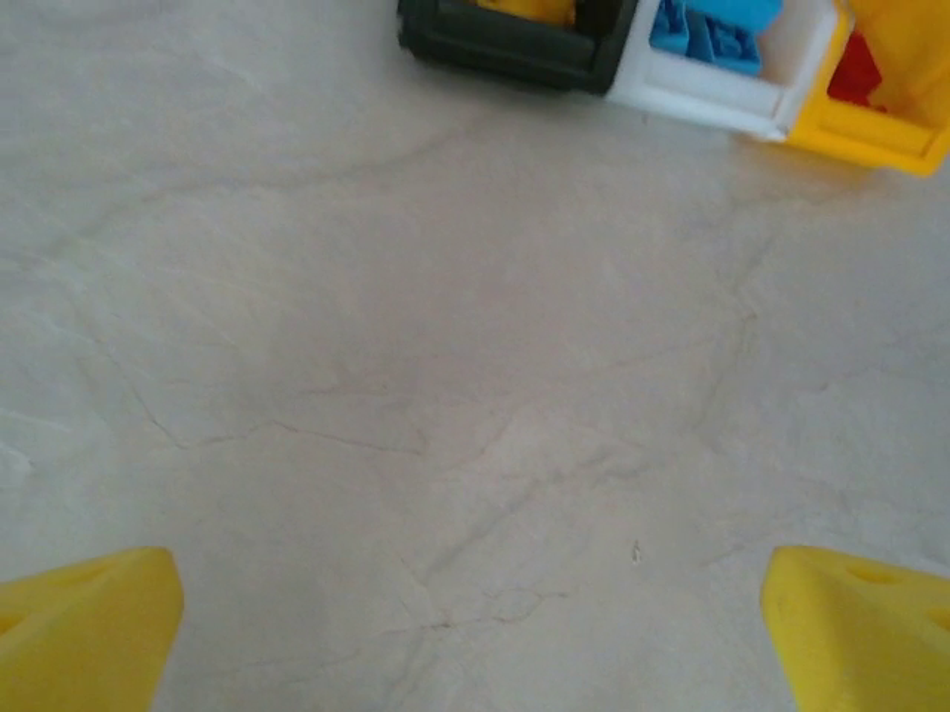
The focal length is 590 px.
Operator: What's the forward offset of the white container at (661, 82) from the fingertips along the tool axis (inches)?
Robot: I'd say 11.5 in.
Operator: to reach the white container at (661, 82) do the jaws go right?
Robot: yes
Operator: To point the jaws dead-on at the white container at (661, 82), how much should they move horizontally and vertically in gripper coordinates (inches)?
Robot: It's 4.3 in to the right and 2.7 in up.
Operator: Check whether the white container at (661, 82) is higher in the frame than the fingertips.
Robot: Yes.
